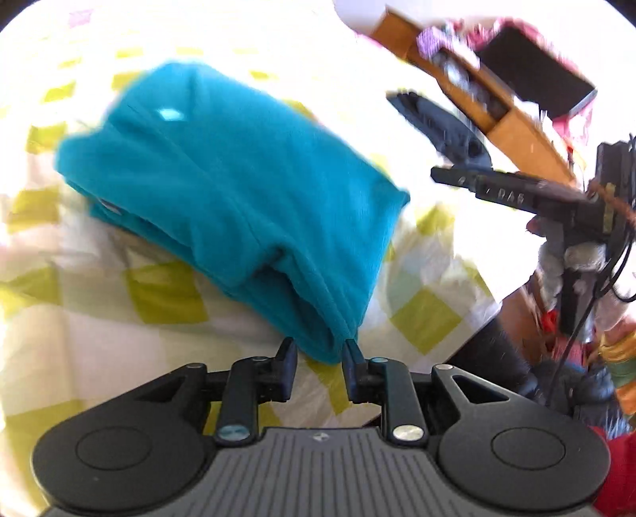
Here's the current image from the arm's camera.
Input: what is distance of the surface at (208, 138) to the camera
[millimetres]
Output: 215
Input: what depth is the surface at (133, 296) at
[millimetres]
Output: 183
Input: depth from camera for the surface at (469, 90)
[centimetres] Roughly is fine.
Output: 102
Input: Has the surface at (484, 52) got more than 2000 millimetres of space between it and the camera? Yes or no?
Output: no
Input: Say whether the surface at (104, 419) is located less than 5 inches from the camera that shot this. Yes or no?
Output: yes
